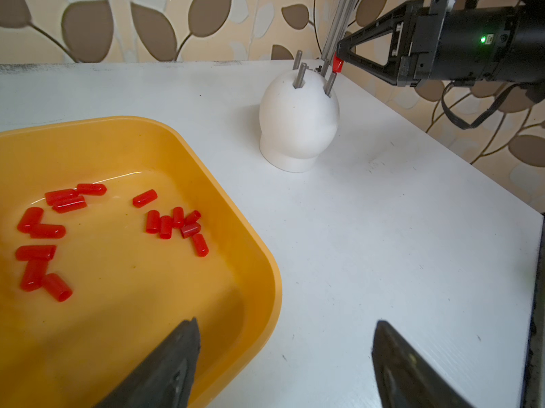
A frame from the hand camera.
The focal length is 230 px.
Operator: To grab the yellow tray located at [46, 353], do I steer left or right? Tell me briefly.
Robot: Left.
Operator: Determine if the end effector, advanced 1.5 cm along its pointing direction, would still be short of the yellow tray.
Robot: Yes
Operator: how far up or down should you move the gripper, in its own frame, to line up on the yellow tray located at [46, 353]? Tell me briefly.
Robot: It's 7.1 cm down in the gripper's frame.
